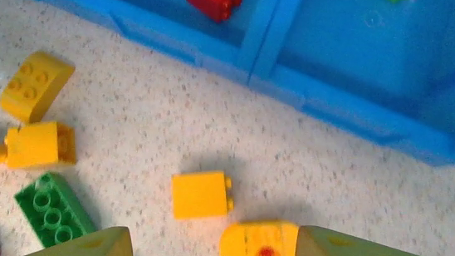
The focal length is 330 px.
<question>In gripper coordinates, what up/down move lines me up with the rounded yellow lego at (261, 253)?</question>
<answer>Down 10.6 cm</answer>
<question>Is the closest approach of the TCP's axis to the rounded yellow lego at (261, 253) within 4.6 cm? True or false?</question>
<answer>False</answer>
